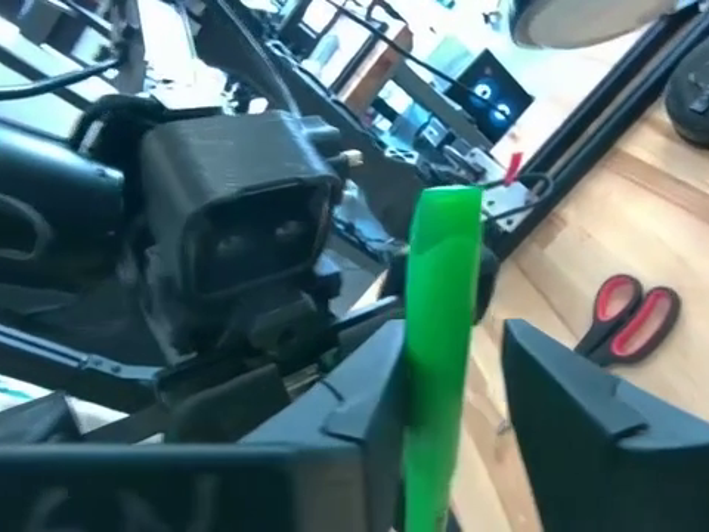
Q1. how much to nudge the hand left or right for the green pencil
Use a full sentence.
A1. To line the gripper up with the green pencil, it needs to move 0.2 in left.

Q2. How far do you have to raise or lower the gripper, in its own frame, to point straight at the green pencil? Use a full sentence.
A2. In the gripper frame, the vertical correction needed to align with the green pencil is 1.3 in up.

